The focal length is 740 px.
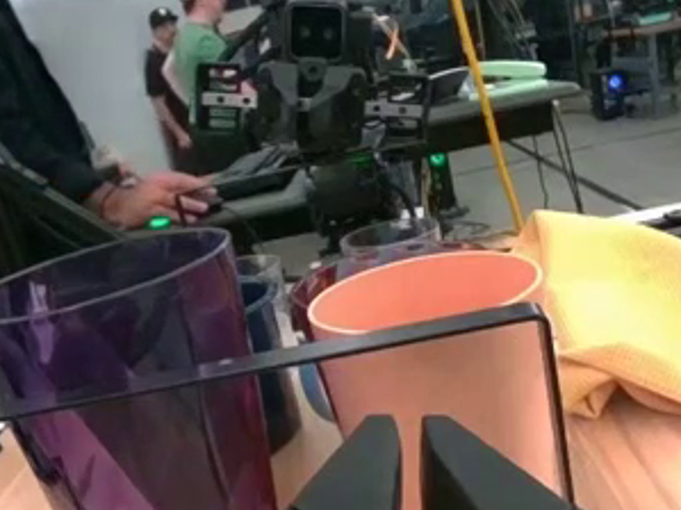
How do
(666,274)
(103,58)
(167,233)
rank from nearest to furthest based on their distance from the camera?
(167,233) < (666,274) < (103,58)

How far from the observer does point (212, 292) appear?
0.728ft

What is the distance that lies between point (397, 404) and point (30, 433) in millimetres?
101

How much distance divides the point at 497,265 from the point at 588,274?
0.378 meters

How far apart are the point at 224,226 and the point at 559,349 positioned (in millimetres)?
744

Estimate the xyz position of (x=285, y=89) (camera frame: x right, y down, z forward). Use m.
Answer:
(-0.040, -0.120, 0.551)

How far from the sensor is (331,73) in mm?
575

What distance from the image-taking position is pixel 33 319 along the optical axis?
19.5 centimetres

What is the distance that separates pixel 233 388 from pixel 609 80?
18.141 feet

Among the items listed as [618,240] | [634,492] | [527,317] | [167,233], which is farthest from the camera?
[618,240]

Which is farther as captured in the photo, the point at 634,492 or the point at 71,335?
the point at 634,492

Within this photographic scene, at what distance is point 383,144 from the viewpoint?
0.602m

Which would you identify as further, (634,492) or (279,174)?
(279,174)

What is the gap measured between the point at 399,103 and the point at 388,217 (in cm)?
16.0

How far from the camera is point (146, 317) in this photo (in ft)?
0.660

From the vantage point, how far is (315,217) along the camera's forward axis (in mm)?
745

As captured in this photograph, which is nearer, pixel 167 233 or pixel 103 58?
pixel 167 233

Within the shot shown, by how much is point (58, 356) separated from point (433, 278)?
0.431 ft

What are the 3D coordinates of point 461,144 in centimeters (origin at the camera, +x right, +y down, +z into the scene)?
(18.6, -16.8, 115.4)

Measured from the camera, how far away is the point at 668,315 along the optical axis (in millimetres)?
516

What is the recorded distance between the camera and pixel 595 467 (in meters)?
0.412

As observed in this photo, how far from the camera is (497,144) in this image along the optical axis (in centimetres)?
108.2

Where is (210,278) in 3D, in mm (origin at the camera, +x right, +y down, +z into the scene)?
(-39, 8, 221)
